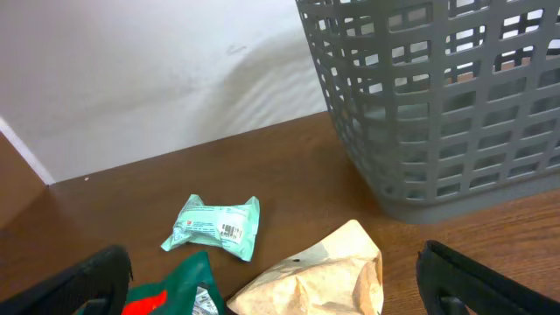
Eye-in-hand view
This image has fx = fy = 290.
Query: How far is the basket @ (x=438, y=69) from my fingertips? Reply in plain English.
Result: Looks like 177 millimeters.
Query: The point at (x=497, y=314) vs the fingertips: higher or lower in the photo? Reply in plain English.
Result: In the photo, the point at (x=497, y=314) appears lower than the fingertips.
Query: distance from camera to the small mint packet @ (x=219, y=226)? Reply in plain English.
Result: The depth is 329 millimeters.
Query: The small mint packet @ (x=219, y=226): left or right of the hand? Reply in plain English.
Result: Going by the photo, left.
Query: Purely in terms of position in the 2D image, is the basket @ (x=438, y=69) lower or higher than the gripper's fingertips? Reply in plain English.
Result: In the 2D image, the basket @ (x=438, y=69) appears higher than the gripper's fingertips.
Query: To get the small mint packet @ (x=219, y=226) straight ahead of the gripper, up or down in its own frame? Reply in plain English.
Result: It's down in the gripper's frame.
